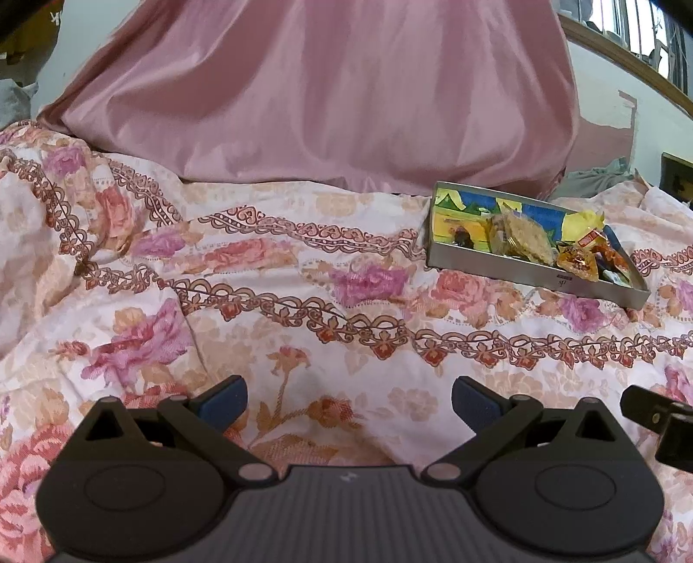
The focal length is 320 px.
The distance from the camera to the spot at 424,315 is 30.9 cm.
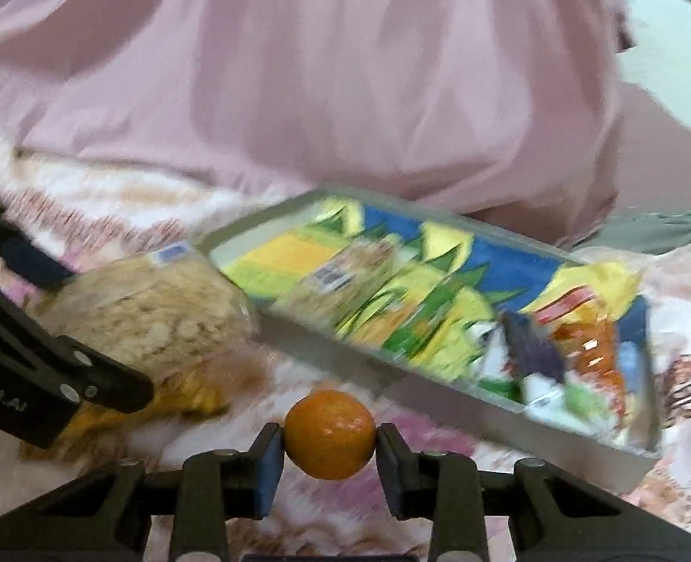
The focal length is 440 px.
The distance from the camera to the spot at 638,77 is 56.4 cm.
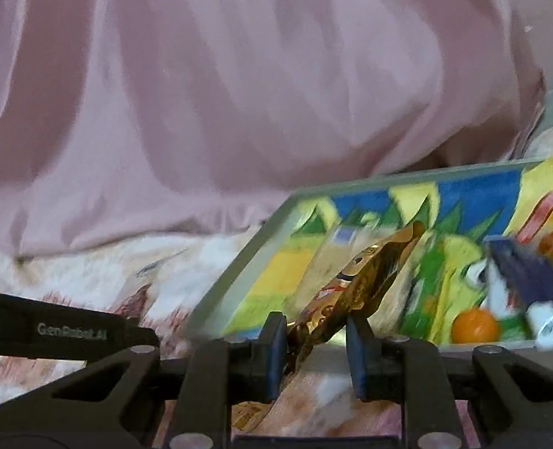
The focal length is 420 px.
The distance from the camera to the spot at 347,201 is 49.6 cm.
